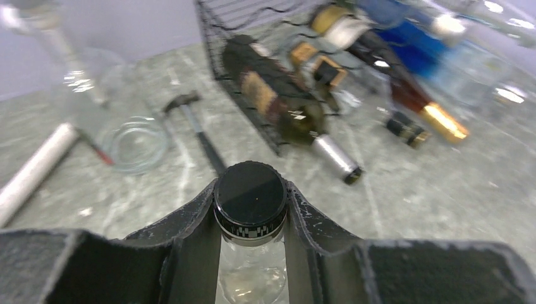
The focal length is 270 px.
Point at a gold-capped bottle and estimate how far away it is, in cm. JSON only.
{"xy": [328, 79], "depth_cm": 39.6}
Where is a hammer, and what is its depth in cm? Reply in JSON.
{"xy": [181, 101], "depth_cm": 44.4}
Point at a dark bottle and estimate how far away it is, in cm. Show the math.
Position in the image: (285, 104)
Opposite edges: (275, 127), (309, 93)
Apparent size = sqrt((309 - 275)^2 + (127 - 93)^2) = 48 px
Physical size: about 6.6 cm
Depth = focal length * physical size / apparent size = 270 * 6.6 / 48 = 37.1 cm
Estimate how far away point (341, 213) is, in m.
0.362
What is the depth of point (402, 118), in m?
0.358
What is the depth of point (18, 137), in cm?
42.0
